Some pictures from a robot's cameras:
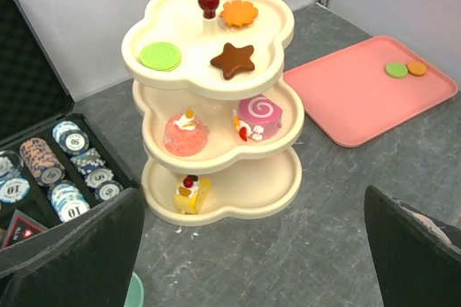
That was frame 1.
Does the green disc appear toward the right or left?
left
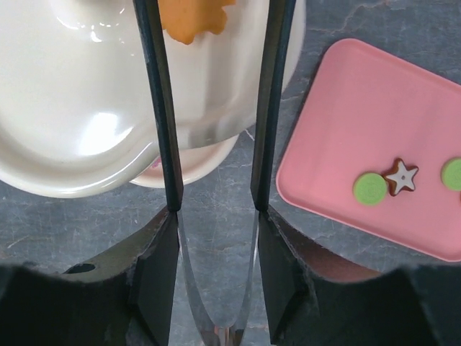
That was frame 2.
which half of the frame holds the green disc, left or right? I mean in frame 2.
right
